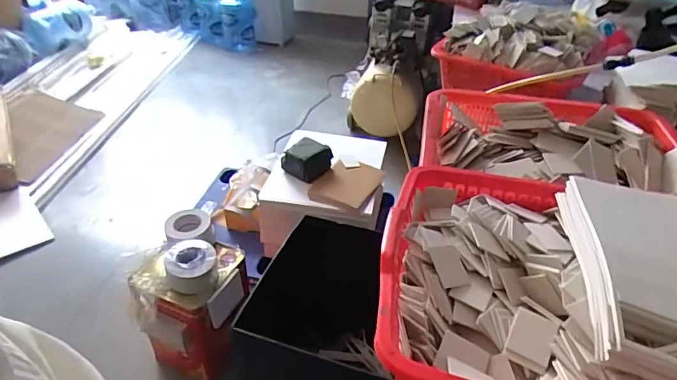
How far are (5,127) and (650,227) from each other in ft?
8.107

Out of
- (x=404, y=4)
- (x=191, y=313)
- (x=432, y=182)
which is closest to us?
(x=432, y=182)

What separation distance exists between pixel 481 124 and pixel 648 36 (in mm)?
628

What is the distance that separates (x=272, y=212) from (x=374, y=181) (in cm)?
34.4

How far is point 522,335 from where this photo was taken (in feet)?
1.633

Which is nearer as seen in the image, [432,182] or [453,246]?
[453,246]

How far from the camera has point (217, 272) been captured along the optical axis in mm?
1228

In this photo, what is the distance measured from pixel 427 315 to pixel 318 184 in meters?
0.962

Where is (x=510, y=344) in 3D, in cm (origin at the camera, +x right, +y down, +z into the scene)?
(18.6, 16.7, 49.2)

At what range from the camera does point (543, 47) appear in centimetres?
103.7

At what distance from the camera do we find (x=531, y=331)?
497 mm

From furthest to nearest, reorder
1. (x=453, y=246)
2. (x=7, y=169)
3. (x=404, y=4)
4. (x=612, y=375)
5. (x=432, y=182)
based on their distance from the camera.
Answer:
(x=404, y=4) > (x=7, y=169) > (x=432, y=182) > (x=453, y=246) > (x=612, y=375)

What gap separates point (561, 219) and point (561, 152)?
0.282 metres

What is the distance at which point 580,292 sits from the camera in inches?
19.26

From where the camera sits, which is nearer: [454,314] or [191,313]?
[454,314]

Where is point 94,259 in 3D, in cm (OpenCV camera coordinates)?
(-95.5, 27.4, 178.6)

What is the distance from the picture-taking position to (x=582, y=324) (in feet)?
1.520

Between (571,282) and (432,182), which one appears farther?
(432,182)

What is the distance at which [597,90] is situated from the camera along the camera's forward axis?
4.465 feet

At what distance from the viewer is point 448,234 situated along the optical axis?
0.605 meters

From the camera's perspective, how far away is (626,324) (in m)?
0.438

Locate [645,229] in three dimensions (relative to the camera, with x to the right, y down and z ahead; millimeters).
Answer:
(343, 44, 509)

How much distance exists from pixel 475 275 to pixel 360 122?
6.083 feet
